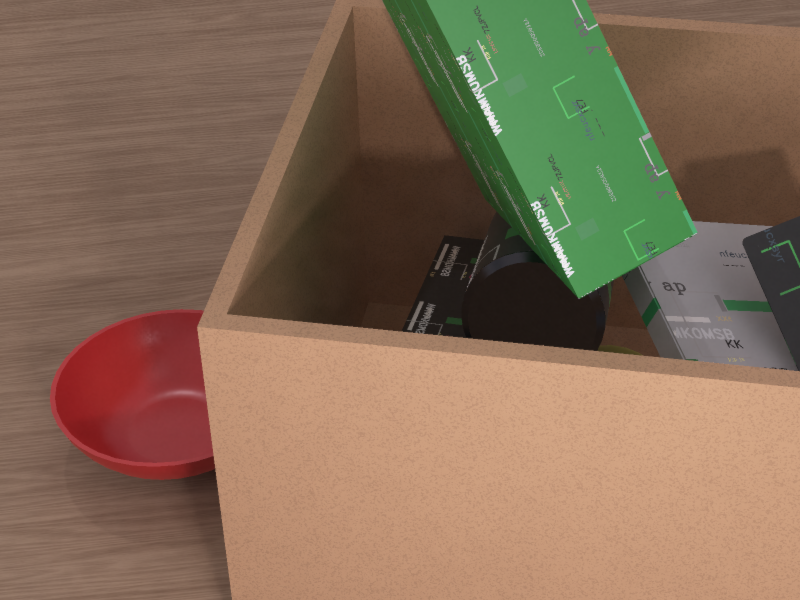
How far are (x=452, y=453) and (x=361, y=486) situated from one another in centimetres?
5.3

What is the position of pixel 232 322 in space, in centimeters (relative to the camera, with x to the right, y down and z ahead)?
(-7.6, 1.0, 85.2)

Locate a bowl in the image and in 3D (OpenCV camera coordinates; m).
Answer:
[138,397], at (-0.158, 0.059, 1.138)

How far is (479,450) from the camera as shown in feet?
2.840

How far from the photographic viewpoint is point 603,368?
821 millimetres

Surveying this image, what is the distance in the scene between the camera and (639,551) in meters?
0.887

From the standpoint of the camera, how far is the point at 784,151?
3.526 feet

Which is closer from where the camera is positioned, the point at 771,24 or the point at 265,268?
the point at 265,268

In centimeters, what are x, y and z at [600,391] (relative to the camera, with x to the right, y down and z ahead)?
(8.8, 4.0, 82.9)

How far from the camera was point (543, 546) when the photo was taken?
0.898 metres

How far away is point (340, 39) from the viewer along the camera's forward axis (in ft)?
3.425

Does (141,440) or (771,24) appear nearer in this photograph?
(141,440)

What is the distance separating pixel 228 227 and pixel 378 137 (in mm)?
192

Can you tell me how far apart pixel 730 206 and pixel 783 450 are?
0.302 m

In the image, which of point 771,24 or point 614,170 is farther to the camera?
point 771,24

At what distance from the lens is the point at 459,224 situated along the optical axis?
45.35 inches

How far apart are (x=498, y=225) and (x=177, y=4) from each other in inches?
23.16

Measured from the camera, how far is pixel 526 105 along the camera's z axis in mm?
833
